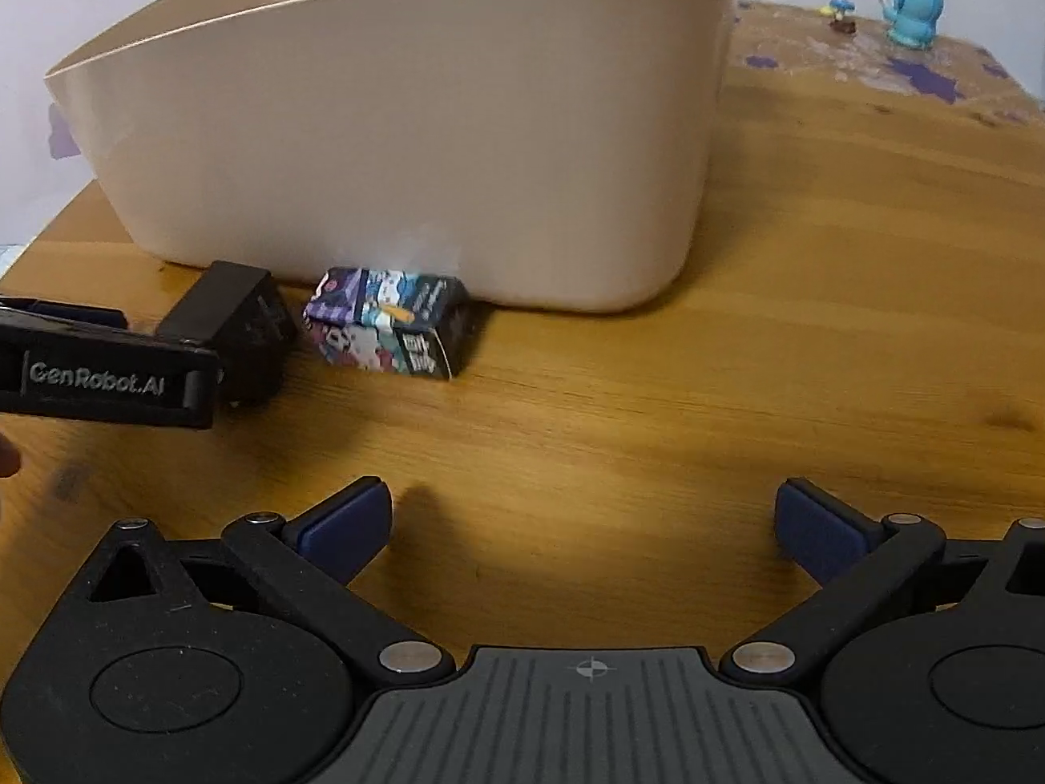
Query: Looking at the gripper camera image, is the small cartoon-printed box located at column 405, row 322 narrower than 2.1 cm? (Y/N)
Result: N
Query: To land on the beige bin located at column 481, row 94, should the small cartoon-printed box located at column 405, row 322 move up or down on screen?
Result: Up
